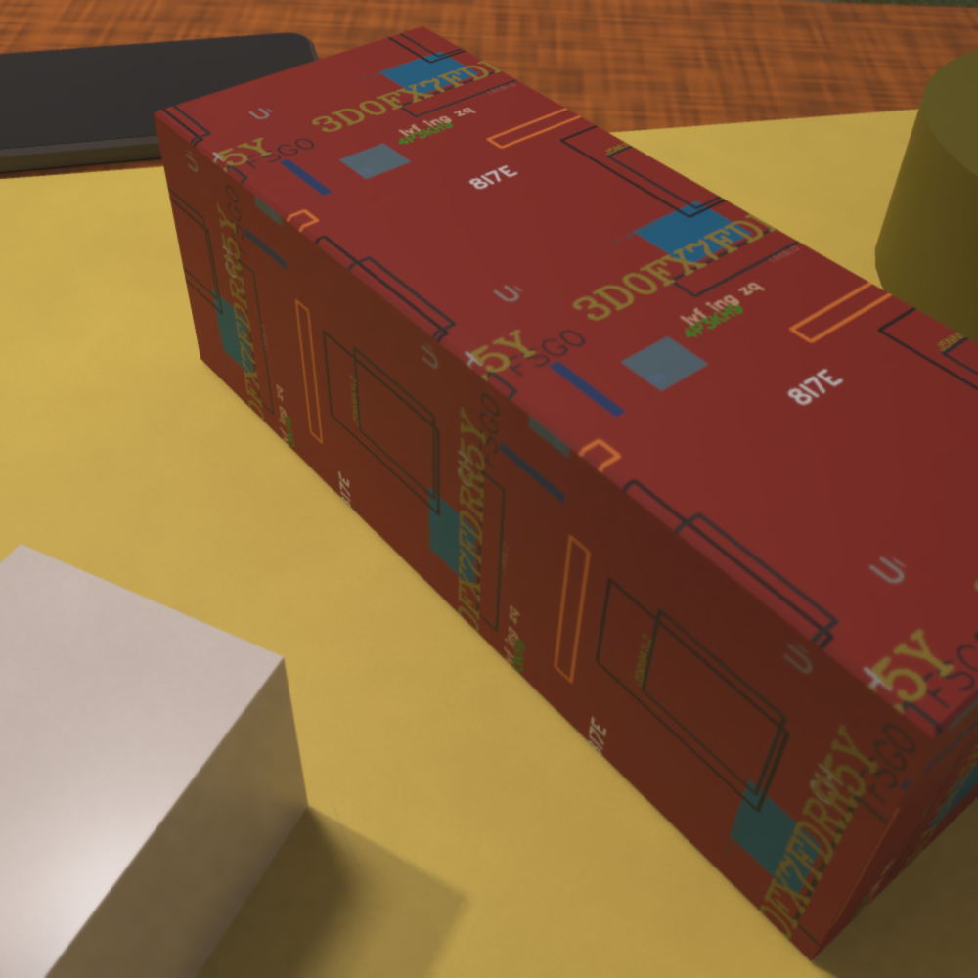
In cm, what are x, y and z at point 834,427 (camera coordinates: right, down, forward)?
(5.5, -1.0, 18.3)

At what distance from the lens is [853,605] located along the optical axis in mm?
158

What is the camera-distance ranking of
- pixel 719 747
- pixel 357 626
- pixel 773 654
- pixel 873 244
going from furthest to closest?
pixel 873 244 > pixel 357 626 > pixel 719 747 > pixel 773 654

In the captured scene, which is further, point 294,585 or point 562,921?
point 294,585

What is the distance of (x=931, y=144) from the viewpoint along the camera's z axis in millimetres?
298

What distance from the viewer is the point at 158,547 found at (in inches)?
10.00

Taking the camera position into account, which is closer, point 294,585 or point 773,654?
point 773,654

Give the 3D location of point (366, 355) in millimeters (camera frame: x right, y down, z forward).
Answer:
(-24, -26, 222)

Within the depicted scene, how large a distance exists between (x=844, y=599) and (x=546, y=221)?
0.100 meters

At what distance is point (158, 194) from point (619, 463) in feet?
0.765

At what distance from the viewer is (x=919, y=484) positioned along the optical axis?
0.175 meters

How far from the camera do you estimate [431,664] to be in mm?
234

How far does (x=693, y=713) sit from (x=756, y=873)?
3.2 cm

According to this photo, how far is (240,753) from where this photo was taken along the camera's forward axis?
176mm

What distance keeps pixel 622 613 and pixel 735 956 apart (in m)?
0.061

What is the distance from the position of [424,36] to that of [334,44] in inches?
6.65

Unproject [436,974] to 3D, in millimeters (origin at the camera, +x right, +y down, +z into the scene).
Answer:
(-9, 80, 190)

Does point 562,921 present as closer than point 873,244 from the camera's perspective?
Yes

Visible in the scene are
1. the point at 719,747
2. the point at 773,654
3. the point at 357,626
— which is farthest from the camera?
the point at 357,626

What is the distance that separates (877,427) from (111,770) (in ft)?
0.419

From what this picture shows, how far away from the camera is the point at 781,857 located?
0.185 meters

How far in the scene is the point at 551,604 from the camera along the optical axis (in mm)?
208

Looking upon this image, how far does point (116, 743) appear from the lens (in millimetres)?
167
